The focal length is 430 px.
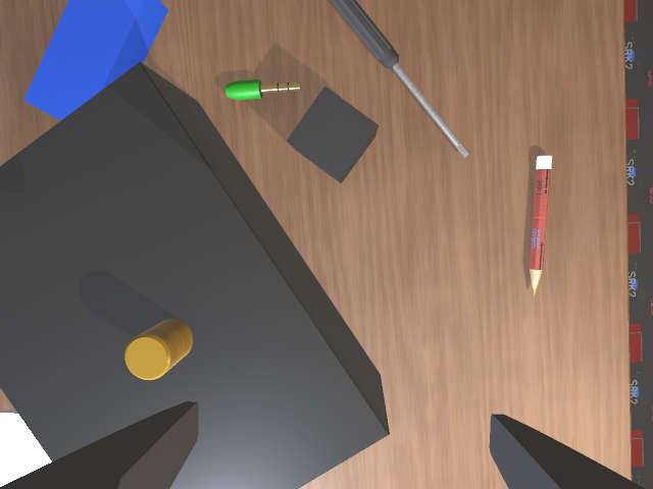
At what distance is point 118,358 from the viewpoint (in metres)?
0.248

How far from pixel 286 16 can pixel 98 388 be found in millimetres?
279

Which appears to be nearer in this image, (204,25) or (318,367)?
(318,367)

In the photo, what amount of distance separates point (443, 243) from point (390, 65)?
0.134 m

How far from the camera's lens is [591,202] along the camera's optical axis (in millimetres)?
309

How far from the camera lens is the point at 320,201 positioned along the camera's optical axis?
32.2cm

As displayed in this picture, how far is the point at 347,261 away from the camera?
0.325 metres

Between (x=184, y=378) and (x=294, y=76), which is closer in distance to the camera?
(x=184, y=378)

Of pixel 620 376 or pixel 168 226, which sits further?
pixel 620 376

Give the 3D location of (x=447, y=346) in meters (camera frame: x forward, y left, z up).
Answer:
(0.325, -0.092, -0.078)

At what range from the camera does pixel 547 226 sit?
0.313 metres

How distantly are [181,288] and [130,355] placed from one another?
4.5 cm

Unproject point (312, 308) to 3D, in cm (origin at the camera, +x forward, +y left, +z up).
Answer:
(25.6, 0.8, -3.8)

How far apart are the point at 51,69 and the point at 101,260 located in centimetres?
15.4

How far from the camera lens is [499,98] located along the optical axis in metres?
0.308

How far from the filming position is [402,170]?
1.038 ft

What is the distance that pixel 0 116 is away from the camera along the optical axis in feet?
1.094
